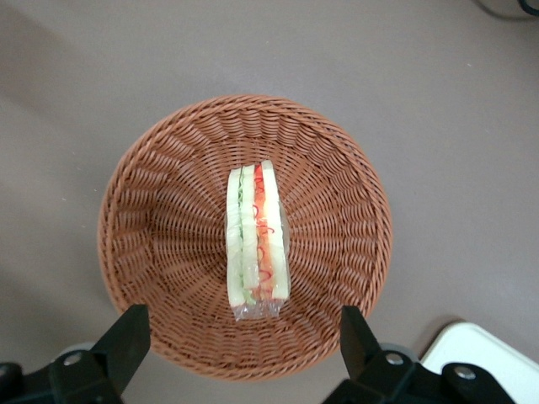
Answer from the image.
Considering the sandwich and the tray near <489, 354>, the object closer to the gripper's fingertips is the sandwich.
To line up with the gripper, the basket near <126, 228> must be moved to the right in this image.
the on-screen vertical direction for getting the basket near <126, 228> to the tray near <489, 354> is down
